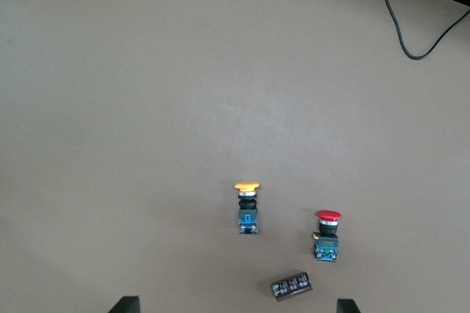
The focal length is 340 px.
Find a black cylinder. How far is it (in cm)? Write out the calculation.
Position in the image: (292, 284)
Endpoints: (273, 292), (309, 279)
Apparent span = √((309 − 273)² + (292 − 279)²) = 38 px
Physical span ≈ 6.1 cm
Distance from the camera = focal length × physical span ÷ apparent span = 340 × 6.1 ÷ 38 = 54.6 cm
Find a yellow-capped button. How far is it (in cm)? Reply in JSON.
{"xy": [247, 207], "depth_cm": 52.6}
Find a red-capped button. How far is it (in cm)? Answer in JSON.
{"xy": [326, 234], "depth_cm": 53.6}
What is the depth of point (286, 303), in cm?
56.4
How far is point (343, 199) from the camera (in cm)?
55.2
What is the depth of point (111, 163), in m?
0.56
